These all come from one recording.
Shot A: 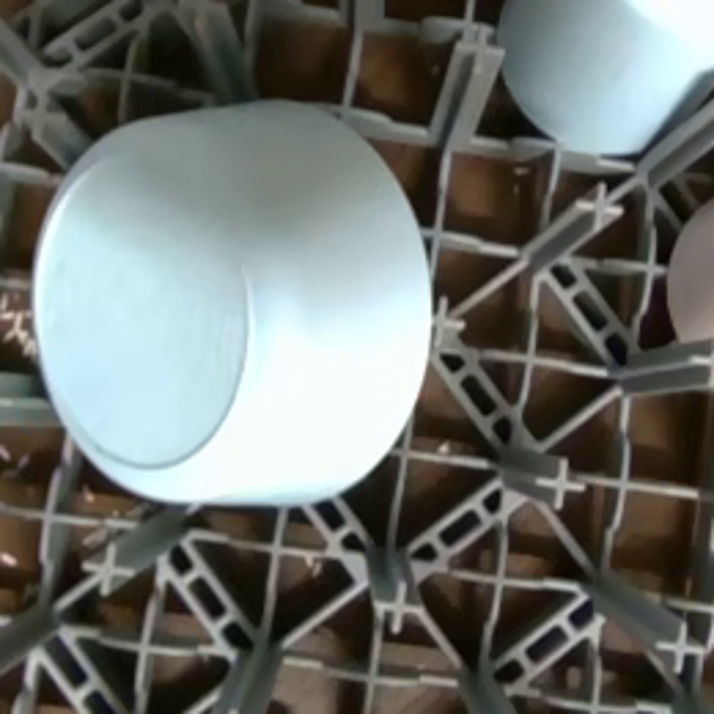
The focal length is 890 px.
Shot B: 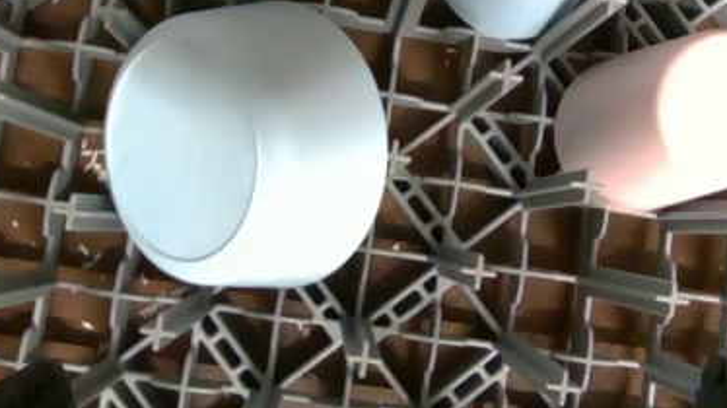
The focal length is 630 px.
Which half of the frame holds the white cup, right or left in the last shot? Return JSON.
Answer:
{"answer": "right"}
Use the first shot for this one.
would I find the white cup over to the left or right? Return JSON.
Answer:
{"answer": "left"}
